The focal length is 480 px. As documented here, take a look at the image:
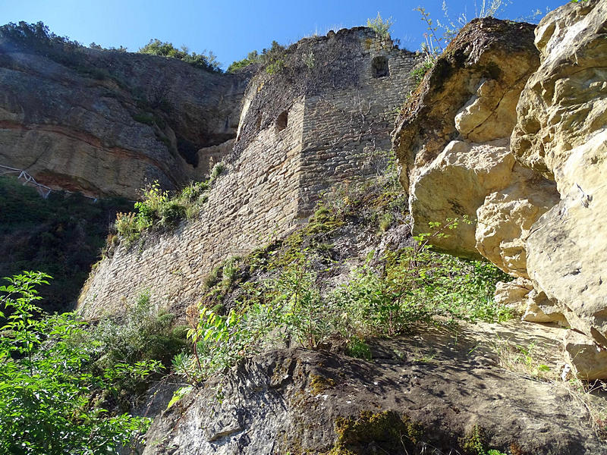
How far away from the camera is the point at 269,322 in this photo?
3.59 m

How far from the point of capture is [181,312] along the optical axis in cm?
767

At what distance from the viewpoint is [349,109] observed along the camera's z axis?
8688mm

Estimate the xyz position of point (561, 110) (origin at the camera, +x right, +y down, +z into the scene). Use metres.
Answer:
(1.35, -0.61, 2.52)

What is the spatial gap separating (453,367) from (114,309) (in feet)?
26.9

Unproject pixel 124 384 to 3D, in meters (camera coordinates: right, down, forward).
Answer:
(-2.04, 1.79, 5.48)

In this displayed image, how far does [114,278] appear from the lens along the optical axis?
35.4 feet

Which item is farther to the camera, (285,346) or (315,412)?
(285,346)

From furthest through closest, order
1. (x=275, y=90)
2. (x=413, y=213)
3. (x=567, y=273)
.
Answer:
(x=275, y=90)
(x=413, y=213)
(x=567, y=273)

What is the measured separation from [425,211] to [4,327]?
3.05 metres

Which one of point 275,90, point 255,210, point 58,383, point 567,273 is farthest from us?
point 275,90

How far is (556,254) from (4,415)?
307 cm

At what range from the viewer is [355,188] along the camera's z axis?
288 inches

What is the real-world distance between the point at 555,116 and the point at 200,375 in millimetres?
2783

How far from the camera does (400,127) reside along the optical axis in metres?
3.96

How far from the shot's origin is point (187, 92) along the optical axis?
21344 mm

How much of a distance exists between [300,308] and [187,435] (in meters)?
1.14

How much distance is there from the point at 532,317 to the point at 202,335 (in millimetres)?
2588

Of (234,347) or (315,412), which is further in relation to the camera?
(234,347)

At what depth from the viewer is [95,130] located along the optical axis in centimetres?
1753

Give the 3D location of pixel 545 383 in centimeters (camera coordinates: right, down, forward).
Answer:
(128, 83, 255)

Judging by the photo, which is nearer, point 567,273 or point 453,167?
point 567,273

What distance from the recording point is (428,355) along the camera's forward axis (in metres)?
3.03
